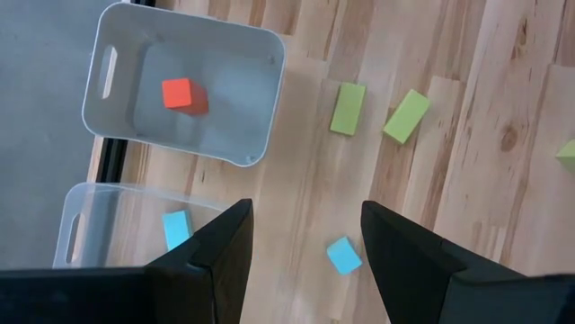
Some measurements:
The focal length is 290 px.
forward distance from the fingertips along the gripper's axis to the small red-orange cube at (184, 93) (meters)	0.216
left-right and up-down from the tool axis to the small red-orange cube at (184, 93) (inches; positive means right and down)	-4.8, -0.9
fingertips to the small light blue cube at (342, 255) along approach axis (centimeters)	18.3
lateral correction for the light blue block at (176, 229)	left
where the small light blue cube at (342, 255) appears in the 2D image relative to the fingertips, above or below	below
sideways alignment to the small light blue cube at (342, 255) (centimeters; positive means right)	5.1
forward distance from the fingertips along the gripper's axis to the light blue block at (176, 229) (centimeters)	20.7
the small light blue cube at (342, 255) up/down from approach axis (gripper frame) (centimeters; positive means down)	15.6
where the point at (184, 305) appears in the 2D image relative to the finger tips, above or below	below
